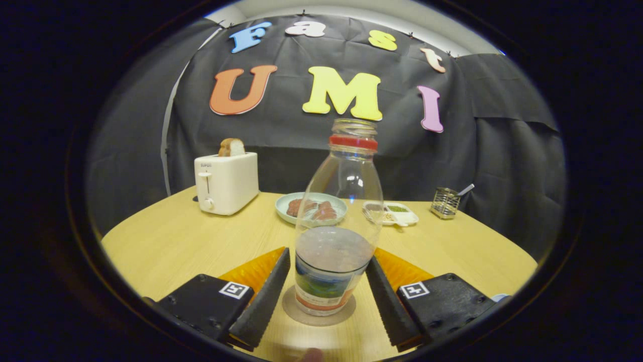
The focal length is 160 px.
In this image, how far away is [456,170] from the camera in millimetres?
733

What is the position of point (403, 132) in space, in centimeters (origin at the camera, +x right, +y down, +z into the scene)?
(34.5, -28.3, 64.6)

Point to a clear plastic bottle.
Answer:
(337, 221)

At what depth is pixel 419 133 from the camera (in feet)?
2.158

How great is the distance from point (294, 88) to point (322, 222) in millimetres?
680

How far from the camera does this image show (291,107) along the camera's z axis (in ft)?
1.857

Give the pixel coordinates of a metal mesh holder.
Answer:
(445, 202)

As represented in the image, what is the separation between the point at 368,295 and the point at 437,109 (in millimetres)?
969

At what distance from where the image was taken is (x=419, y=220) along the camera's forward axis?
45.1 cm

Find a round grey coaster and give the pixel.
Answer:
(296, 314)

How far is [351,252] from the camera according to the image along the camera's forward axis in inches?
3.94

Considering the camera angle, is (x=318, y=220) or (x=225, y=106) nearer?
(x=318, y=220)

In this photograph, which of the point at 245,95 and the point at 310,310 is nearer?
the point at 310,310

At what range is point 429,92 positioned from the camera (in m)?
0.616

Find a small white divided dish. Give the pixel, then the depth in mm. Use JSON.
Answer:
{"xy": [394, 212], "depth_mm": 473}

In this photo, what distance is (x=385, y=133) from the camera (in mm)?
636

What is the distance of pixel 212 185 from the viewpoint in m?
0.328

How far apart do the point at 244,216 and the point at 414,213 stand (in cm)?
49.5

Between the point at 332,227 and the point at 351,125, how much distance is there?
0.073 metres

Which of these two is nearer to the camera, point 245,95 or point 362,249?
point 362,249

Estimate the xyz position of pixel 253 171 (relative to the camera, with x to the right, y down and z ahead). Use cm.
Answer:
(-23.0, -5.7, 48.1)
